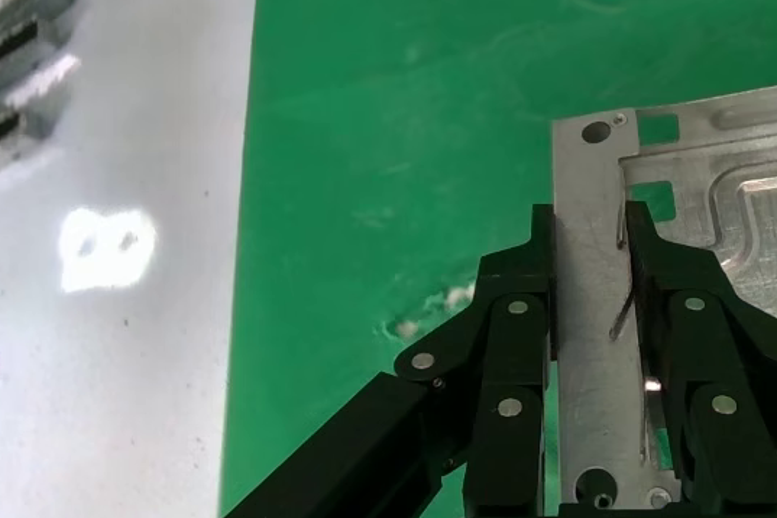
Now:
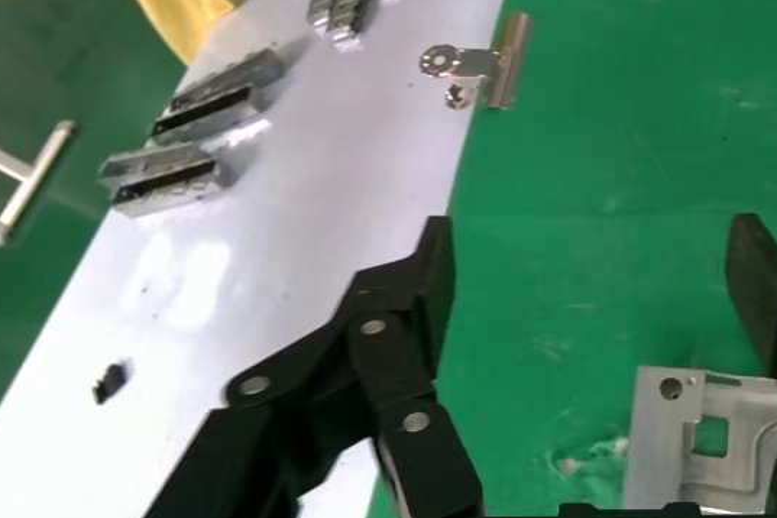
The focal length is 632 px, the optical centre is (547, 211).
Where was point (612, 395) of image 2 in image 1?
[440, 249]
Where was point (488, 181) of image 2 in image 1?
[283, 60]
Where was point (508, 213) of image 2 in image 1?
[310, 89]
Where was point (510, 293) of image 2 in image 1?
[324, 172]
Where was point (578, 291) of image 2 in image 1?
[391, 153]
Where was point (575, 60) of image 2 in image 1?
out of view
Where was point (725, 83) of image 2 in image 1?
out of view
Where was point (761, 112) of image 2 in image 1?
out of view
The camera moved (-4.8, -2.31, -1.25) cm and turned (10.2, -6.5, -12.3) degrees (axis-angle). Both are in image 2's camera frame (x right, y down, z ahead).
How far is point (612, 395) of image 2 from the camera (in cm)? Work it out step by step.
Match in image 1: (440, 249)
Lens distortion: small
Without the rotation = (440, 249) rotated by (-10.2, 6.5, 12.3) degrees = (493, 346)
Disparity in x = 493 - 612 = -119 px
Pixels from centre = 493 - 547 = -54 px
Depth = (focal length * move right - pixels from centre * move ahead) / disparity = (632 * (-4.8) - (-54) * (-1.25)) / (-119) = (-3033.6 - 67.5) / (-119) = -3101.1 / (-119) = 26.1 cm
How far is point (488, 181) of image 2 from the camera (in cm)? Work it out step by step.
Match in image 1: (283, 60)
Lens distortion: small
Without the rotation = (283, 60) rotated by (-10.2, 6.5, 12.3) degrees = (394, 136)
Disparity in x = 394 - 488 = -94 px
Pixels from centre = 394 - 547 = -153 px
Depth = (focal length * move right - pixels from centre * move ahead) / disparity = (632 * (-4.8) - (-153) * (-1.25)) / (-94) = (-3033.6 - 191.25) / (-94) = -3224.85 / (-94) = 34.3 cm
